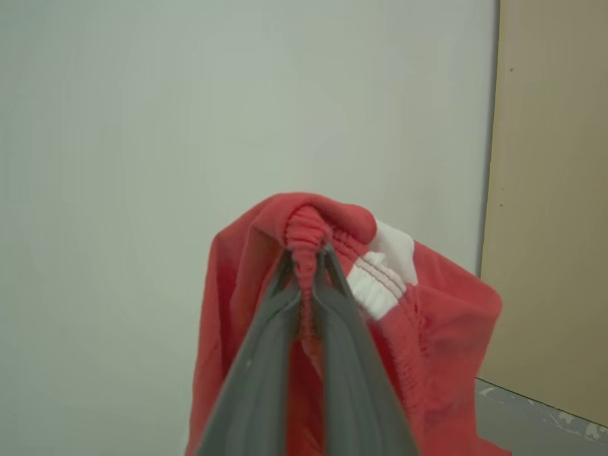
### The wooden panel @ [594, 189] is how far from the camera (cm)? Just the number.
65.4

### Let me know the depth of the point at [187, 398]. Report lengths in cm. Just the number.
47.7

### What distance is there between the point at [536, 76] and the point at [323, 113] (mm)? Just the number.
554

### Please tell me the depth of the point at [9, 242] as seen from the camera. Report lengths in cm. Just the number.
33.3

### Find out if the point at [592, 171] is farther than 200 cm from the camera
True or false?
false

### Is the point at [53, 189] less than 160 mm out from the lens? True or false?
false

